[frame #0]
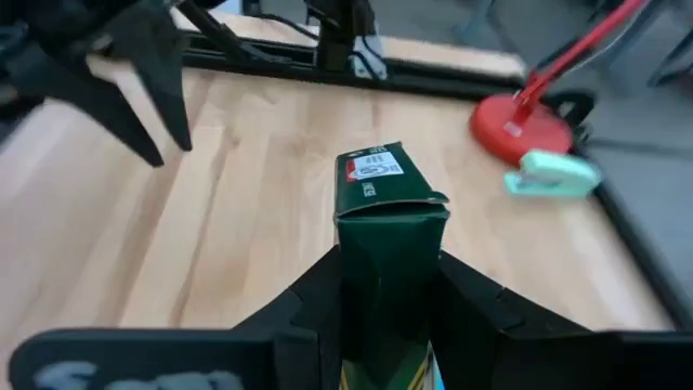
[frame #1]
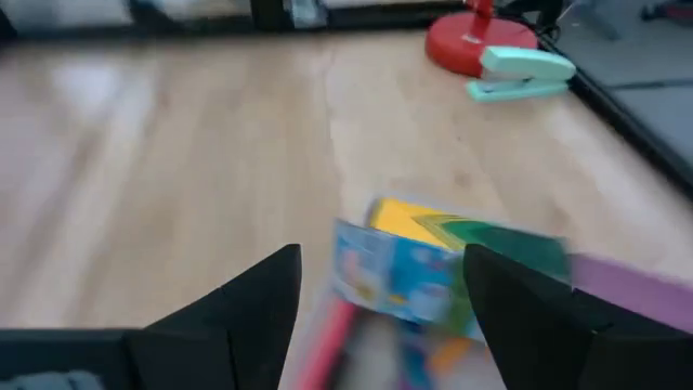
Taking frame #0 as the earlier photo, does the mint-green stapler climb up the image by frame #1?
yes

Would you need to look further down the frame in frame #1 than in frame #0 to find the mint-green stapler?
no

